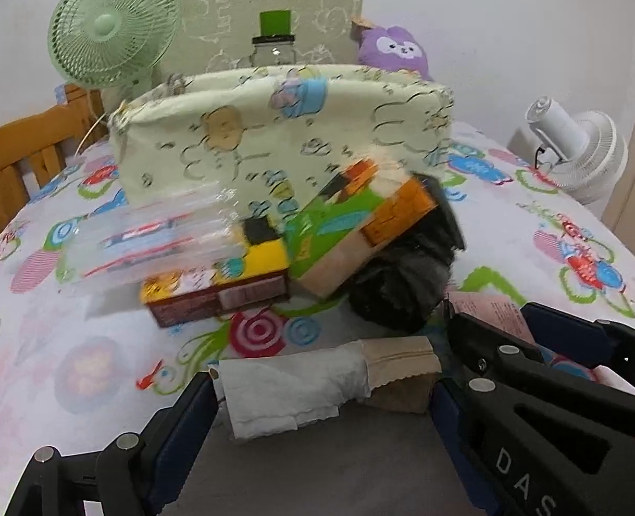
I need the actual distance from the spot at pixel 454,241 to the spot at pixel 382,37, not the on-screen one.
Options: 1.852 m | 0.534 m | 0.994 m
0.534 m
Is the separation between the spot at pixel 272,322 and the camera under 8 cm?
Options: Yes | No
No
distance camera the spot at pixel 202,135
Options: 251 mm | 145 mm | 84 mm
145 mm
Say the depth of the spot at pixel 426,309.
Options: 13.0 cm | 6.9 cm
13.0 cm
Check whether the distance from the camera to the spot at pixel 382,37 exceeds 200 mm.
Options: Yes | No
Yes
